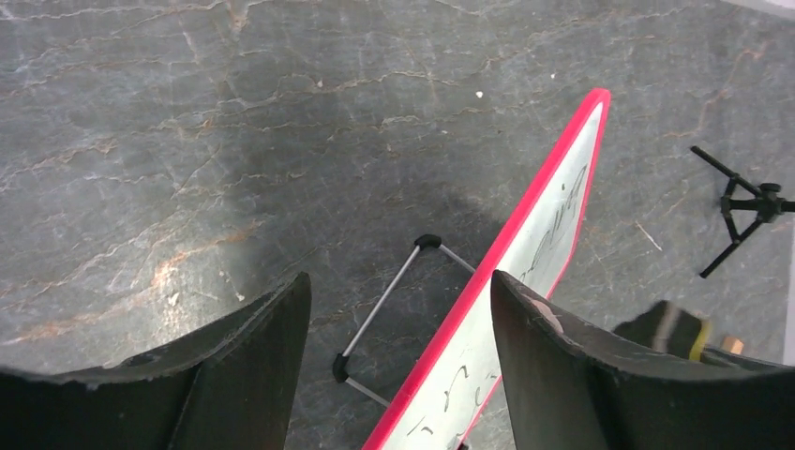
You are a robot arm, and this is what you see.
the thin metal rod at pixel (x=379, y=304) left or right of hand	Left
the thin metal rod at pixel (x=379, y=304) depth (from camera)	0.375 m
